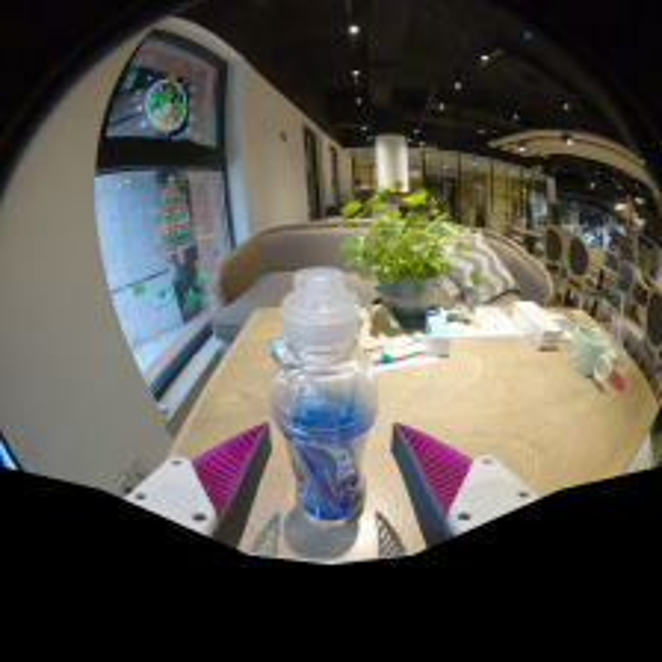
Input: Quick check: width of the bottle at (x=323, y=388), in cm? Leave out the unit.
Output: 6.1
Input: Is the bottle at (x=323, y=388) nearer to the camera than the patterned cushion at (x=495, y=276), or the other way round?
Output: bottle
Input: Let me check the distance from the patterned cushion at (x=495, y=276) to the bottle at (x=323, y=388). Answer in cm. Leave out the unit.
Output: 143.6
